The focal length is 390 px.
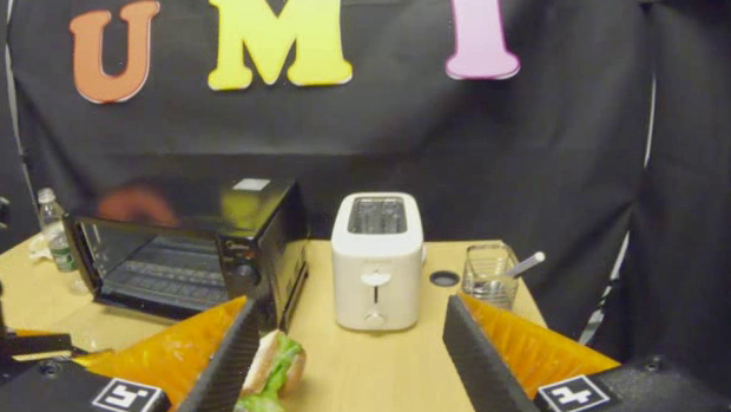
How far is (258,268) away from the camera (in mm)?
465

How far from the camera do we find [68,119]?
0.826 m

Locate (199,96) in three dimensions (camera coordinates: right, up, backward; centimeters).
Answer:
(-40.2, 29.4, -82.3)

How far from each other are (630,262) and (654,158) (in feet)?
0.996

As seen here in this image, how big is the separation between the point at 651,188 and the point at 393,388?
0.745m

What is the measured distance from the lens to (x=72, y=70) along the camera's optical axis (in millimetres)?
762

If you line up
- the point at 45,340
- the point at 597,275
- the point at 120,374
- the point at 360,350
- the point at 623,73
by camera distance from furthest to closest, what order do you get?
the point at 597,275 > the point at 623,73 > the point at 360,350 > the point at 45,340 > the point at 120,374

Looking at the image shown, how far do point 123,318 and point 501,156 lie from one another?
2.745 feet

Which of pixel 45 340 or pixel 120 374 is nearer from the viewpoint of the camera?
pixel 120 374

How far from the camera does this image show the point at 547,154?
2.600 ft

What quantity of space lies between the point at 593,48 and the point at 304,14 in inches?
26.46

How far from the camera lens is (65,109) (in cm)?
81.1

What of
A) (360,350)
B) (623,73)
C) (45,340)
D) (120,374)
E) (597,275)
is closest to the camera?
(120,374)

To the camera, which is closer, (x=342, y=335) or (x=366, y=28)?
(x=342, y=335)

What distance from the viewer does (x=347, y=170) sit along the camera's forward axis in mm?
868

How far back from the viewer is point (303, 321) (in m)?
0.579

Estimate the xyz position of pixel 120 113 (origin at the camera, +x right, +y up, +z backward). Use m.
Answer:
(-0.649, 0.258, -0.829)

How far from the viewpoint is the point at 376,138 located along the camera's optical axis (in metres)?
0.831

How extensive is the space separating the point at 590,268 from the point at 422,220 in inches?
19.57

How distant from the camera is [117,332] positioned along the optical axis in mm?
479

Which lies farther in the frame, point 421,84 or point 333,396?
point 421,84

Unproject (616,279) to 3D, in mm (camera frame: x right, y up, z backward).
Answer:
(689, -254, -867)

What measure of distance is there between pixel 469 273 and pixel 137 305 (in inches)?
21.64
